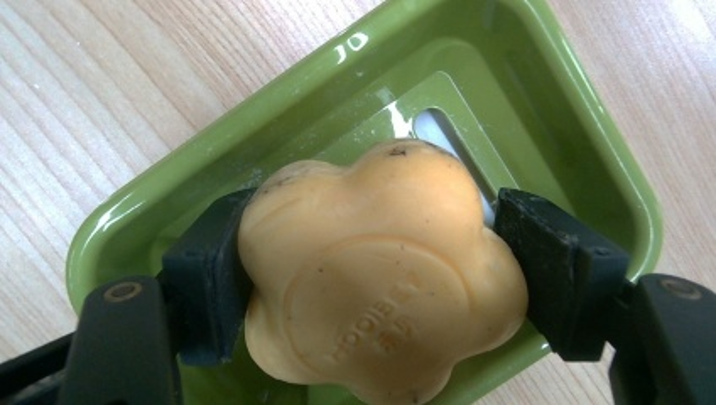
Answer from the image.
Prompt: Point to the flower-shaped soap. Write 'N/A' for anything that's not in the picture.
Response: x=380, y=270

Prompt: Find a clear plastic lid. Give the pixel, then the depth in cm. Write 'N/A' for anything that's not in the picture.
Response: N/A

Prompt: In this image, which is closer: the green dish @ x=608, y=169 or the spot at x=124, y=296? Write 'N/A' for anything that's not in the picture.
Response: The spot at x=124, y=296.

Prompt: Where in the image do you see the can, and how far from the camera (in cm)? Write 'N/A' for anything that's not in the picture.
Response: N/A

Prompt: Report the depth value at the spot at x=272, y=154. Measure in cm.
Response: 10.1 cm.

